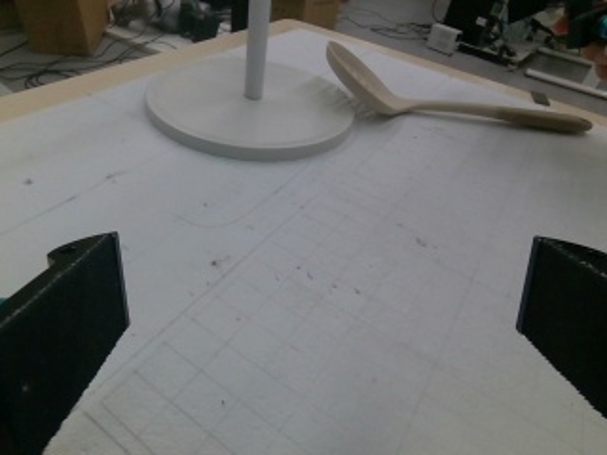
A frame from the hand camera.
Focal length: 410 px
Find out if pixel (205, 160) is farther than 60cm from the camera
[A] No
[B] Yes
[A] No
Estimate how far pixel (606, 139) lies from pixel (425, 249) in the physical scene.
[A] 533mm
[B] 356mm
[B] 356mm
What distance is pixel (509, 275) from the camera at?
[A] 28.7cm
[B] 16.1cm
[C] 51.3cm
[A] 28.7cm
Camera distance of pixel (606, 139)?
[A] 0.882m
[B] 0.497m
[B] 0.497m
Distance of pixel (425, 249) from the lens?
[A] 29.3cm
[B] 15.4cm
[A] 29.3cm
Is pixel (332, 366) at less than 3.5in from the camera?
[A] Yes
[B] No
[B] No
